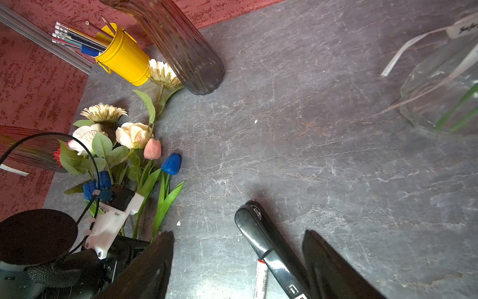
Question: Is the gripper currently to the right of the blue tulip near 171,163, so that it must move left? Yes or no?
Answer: yes

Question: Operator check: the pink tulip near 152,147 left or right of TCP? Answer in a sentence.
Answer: Horizontally, the pink tulip near 152,147 is offset from the gripper to the left.

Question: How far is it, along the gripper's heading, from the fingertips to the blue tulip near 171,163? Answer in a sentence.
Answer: Looking down the gripper's axis, the fingertips are behind the blue tulip near 171,163 by 0.231 m.

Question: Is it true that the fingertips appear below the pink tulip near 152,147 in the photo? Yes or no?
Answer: Yes.

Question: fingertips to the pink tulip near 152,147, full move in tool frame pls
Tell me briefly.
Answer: You'd move 0.189 m left, 0.083 m down and 0.270 m forward.

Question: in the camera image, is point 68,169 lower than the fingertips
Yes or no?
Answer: No.

